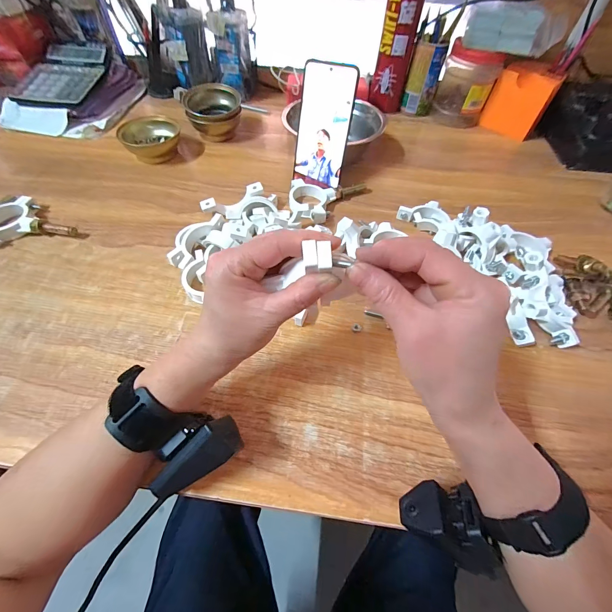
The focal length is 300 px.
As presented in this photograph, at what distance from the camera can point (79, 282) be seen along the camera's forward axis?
14.53 inches

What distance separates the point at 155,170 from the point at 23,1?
1.500 feet

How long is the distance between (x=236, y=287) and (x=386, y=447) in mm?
200

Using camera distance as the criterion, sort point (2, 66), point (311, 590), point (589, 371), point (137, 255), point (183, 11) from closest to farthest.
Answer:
point (589, 371)
point (137, 255)
point (183, 11)
point (2, 66)
point (311, 590)

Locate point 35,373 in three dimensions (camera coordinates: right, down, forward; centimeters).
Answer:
(-27.0, 6.8, 30.3)

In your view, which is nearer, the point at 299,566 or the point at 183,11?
the point at 183,11

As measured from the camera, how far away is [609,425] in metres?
0.290

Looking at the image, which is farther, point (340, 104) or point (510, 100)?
point (510, 100)

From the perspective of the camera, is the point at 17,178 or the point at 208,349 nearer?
the point at 208,349

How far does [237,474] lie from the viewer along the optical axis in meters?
0.258

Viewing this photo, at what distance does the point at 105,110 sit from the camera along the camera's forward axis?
1.951 feet

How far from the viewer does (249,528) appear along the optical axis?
46.4 cm

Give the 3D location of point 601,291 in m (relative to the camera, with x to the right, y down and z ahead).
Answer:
(0.362, -0.018, 0.373)

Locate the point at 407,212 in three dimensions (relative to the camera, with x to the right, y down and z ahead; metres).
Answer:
(0.147, -0.135, 0.441)

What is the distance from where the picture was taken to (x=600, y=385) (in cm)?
31.6

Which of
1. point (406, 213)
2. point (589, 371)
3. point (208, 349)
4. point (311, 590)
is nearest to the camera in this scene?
point (208, 349)

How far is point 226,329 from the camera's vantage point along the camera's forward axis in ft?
0.645

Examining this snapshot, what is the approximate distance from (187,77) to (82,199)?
370 millimetres

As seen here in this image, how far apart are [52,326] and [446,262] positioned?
1.303 ft

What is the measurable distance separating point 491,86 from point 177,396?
74.8 centimetres

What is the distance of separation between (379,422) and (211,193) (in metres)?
0.405

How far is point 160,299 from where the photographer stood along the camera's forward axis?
0.360 meters

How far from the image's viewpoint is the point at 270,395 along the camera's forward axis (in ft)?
0.974
